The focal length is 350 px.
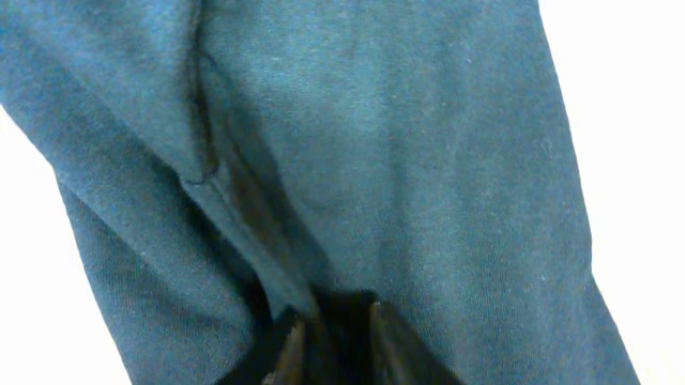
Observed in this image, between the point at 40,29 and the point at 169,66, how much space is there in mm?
36

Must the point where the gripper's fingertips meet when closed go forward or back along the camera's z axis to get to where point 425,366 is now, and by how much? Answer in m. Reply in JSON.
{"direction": "back", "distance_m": 0.036}

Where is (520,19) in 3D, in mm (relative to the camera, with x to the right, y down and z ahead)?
(63, -59, 119)

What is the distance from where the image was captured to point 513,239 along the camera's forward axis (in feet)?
0.371

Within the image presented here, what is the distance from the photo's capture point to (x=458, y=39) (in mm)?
113

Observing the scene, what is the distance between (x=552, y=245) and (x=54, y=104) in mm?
159

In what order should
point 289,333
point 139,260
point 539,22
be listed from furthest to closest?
point 539,22
point 139,260
point 289,333

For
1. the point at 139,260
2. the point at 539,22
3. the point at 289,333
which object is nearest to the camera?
the point at 289,333

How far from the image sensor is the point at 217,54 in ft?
0.335

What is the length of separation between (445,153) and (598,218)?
74 millimetres

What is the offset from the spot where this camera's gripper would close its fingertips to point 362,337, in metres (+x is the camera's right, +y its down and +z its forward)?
(0.007, 0.010, 0.011)

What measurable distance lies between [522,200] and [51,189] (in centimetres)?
14.8

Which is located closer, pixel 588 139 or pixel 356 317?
pixel 356 317

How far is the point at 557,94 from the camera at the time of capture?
0.121 m

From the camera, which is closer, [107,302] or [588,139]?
[107,302]

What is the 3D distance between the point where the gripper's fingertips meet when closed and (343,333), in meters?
0.014

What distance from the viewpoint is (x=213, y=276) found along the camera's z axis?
0.327ft

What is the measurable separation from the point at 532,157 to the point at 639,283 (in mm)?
73

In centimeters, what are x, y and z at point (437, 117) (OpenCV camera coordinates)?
(3.1, -2.4, 11.1)

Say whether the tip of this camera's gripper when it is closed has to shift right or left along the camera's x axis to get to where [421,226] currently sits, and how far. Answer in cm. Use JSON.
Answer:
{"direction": "right", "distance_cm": 2.6}

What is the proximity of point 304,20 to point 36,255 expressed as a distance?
10.7 cm

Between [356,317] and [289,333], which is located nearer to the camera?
[289,333]

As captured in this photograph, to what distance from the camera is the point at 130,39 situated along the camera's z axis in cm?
9.4

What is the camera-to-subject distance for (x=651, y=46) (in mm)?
139

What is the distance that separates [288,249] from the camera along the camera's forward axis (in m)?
0.105

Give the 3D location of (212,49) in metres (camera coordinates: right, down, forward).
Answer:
(-0.037, -0.042, 0.102)

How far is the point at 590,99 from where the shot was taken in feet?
0.440
